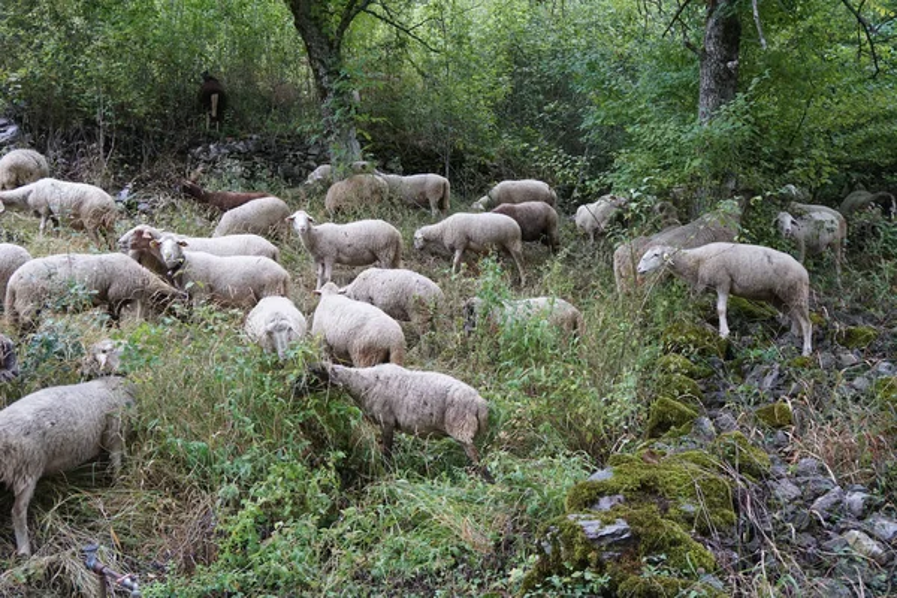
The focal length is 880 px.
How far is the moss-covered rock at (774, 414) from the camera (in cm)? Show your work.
Edges: (754, 414), (793, 414)
Actual size ~ 26.9 cm
Size in pixels = 793 - 754 = 39 px
Distance = focal length * actual size / size in pixels = 880 * 26.9 / 39 = 607.0 cm
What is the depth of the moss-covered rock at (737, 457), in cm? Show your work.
Edges: (717, 436), (767, 474)
Actual size ~ 37.1 cm
Size in pixels = sqrt((767 - 717)**2 + (474 - 436)**2) = 63 px
Distance = focal length * actual size / size in pixels = 880 * 37.1 / 63 = 518.2 cm
